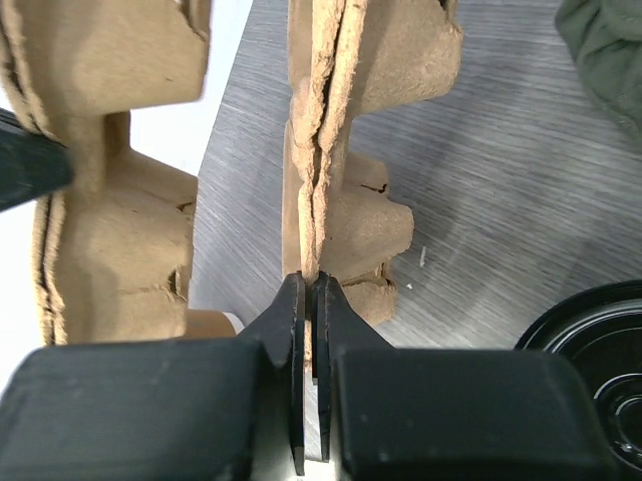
(1) Calculate the distance from the carrier at pixel [336, 150] to the black lid at pixel [602, 346]. (Unit: cm) Format: JSON
Solution: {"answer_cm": 10.7}
(2) Find how much deeper pixel [568, 20] is than pixel [342, 96] in this image. (Unit: cm) Format: JSON
Solution: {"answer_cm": 5.4}
(3) Is the carrier at pixel [336, 150] more distant from the camera than 30 cm? Format: JSON
Solution: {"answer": false}
(4) I'm trying to tell which is farther from the camera, pixel [41, 17] or the black lid at pixel [602, 346]. Format: JSON
Solution: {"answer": "black lid at pixel [602, 346]"}
